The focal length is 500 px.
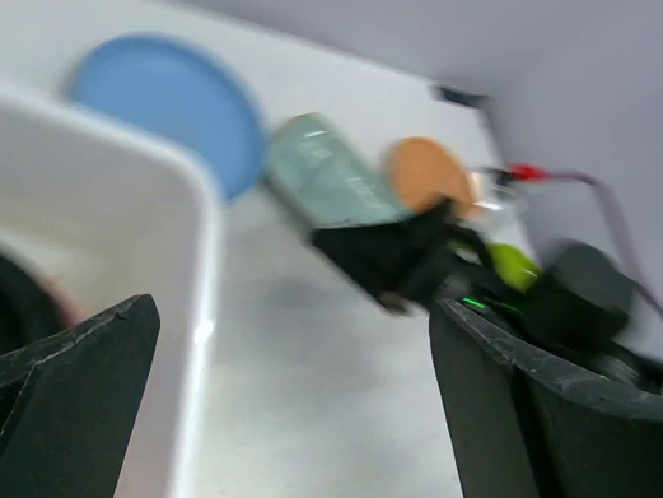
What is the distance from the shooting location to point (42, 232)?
368 millimetres

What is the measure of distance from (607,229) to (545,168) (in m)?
0.15

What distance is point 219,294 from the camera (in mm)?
481

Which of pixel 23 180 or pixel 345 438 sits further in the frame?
pixel 345 438

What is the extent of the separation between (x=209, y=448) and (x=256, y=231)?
22.4 centimetres

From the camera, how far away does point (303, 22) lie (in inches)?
26.17

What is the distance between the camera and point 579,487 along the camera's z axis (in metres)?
0.07

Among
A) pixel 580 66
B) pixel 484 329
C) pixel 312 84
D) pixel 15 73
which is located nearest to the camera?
pixel 484 329

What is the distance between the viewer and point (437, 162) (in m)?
0.77

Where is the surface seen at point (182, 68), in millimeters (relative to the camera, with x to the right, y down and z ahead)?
(-165, -200, 545)

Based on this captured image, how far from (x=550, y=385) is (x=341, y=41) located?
2.341ft

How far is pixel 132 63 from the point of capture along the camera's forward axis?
50.8 cm

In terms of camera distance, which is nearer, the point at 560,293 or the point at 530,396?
the point at 530,396

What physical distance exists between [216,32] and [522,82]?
58.4 centimetres

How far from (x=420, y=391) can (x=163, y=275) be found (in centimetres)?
35.9

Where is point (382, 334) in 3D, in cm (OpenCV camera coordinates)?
(5.9, 10.0, 58.8)

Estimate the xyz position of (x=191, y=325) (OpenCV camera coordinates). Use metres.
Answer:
(-0.082, 0.045, 0.287)

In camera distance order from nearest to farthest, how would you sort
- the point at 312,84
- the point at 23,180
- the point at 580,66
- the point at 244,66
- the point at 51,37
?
the point at 23,180, the point at 51,37, the point at 244,66, the point at 312,84, the point at 580,66

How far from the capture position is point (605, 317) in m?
0.33

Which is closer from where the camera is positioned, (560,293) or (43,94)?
(560,293)

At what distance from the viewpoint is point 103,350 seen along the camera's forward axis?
0.11 metres

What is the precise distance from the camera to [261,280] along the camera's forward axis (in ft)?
1.69

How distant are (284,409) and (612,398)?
0.43 m
